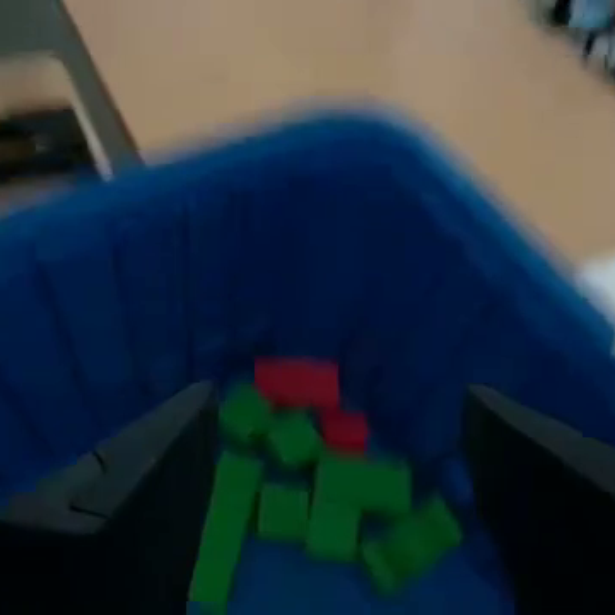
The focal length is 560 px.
Query: Forward distance along the gripper's pointing direction, fingertips to the greenish rectangular block @ (368, 484)?
(A) 96 mm (B) 751 mm (C) 378 mm (D) 190 mm
Result: D
Query: Which way and how far, horizontally and vertically, to line the fingers up with the green block @ (284, 501)?
(A) left by 10 mm, then up by 171 mm (B) left by 10 mm, then down by 171 mm
Result: B
Query: Is the long green brick @ (238, 475) right of the gripper or left of it?
(A) right (B) left
Result: B
Query: Estimate the left/right move needed to align the gripper with the greenish rectangular block @ (368, 484).
(A) right by 42 mm (B) left by 42 mm
Result: A
